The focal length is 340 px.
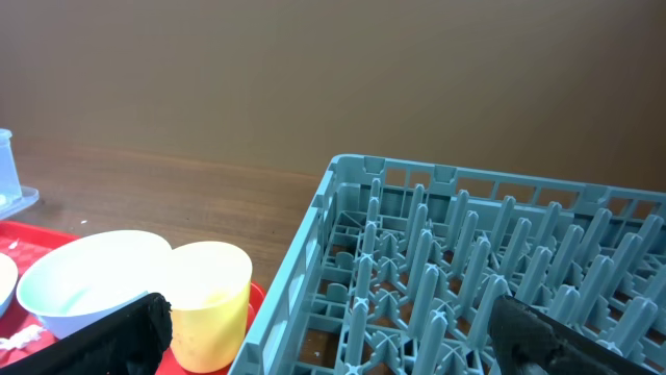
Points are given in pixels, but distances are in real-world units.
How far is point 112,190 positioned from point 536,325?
0.622 meters

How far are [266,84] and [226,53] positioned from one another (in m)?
0.088

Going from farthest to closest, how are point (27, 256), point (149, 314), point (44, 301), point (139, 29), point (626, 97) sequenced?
point (139, 29), point (626, 97), point (27, 256), point (44, 301), point (149, 314)

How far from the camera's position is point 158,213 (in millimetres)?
495

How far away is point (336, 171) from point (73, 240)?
329mm

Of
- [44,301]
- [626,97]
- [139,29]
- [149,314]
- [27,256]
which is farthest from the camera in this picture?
[139,29]

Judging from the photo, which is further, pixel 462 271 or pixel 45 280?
pixel 462 271

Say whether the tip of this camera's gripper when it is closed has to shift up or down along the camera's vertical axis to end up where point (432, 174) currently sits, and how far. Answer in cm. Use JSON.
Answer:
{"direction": "up", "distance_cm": 5.1}

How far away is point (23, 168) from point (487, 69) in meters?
0.817

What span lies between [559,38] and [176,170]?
669 mm

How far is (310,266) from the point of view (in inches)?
12.24

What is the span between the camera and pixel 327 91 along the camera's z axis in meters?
0.582

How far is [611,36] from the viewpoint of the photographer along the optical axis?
1.549 feet

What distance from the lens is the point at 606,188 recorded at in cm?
42.9

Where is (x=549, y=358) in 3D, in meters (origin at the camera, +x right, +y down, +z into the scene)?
(0.046, 0.036, 0.070)

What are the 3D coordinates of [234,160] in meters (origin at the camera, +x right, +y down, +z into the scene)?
(-0.190, -0.051, 0.676)

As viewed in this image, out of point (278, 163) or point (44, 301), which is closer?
point (44, 301)

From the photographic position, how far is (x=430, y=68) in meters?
0.535

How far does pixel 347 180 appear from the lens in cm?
48.6

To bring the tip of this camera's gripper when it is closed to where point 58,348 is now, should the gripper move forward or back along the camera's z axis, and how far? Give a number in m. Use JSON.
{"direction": "back", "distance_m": 0.033}

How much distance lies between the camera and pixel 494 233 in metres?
0.433

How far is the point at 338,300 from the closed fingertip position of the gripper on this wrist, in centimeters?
25.3

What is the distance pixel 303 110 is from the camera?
0.605 m

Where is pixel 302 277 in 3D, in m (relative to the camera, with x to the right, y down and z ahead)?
(-0.023, 0.075, 0.279)

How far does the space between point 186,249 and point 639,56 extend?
63.8 cm

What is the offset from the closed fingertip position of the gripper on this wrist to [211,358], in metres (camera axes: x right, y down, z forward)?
(-0.092, 0.100, 0.167)

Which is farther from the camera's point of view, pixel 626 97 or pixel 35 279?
pixel 626 97
